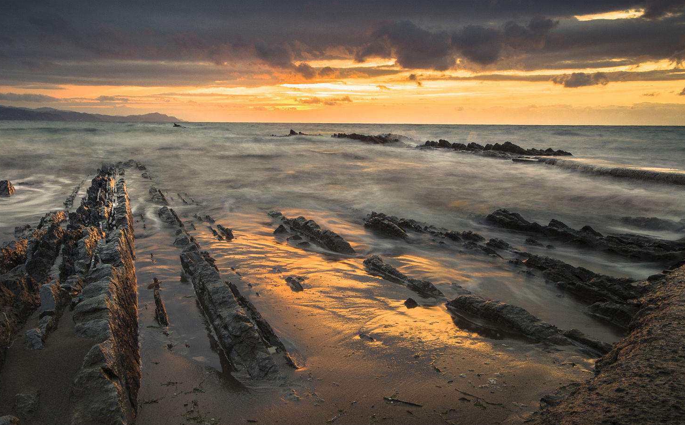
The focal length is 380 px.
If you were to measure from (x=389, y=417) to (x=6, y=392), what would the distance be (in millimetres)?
2990

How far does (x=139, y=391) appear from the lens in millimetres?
3321

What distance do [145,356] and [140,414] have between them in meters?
0.97

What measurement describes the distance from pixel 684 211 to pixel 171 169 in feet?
81.3

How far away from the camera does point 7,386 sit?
8.91 ft

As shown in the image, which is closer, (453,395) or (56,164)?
(453,395)

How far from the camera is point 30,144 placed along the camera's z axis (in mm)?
34341

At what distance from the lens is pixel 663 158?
119 ft

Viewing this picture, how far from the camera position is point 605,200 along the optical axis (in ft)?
54.2

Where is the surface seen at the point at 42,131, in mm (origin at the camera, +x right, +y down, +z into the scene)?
(-45189, -12105, 54408)

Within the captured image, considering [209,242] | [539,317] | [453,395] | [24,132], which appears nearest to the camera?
[453,395]

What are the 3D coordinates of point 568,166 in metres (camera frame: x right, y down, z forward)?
(13.96, -2.81, 25.25)

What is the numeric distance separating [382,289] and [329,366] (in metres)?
2.38

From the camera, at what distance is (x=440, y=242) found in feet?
31.8

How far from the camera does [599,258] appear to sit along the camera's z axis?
9222mm

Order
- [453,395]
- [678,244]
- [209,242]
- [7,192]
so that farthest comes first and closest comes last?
[7,192], [678,244], [209,242], [453,395]

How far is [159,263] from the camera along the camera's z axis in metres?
6.72

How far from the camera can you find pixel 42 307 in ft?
12.1

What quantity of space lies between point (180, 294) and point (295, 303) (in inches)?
68.3

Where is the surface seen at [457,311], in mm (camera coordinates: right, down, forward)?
(1592, 1404, 5552)

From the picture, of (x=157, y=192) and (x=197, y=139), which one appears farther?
(x=197, y=139)

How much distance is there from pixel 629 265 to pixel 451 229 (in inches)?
170

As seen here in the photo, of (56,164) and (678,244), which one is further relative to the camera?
(56,164)
